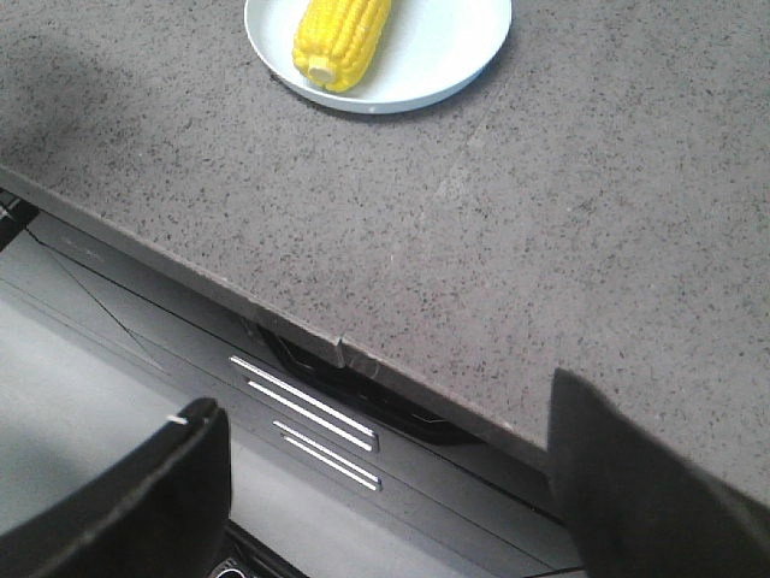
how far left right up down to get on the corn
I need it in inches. 1.2 left, then 3.2 up
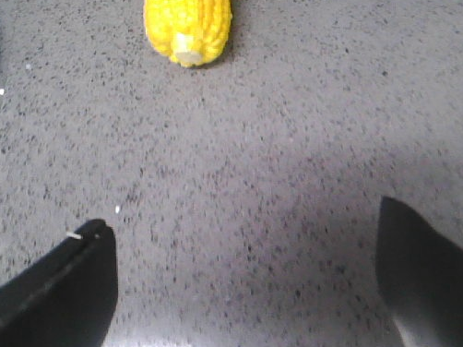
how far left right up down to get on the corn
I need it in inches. 1.3 left, then 1.6 up
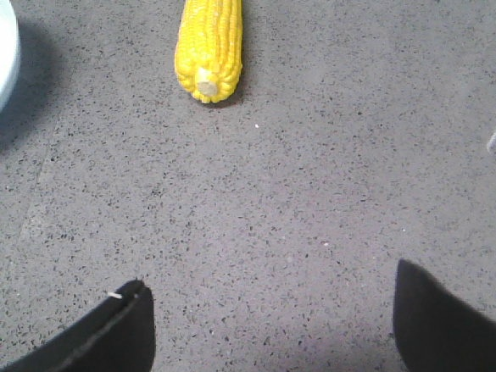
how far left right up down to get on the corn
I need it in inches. 1.9 left, then 2.4 up
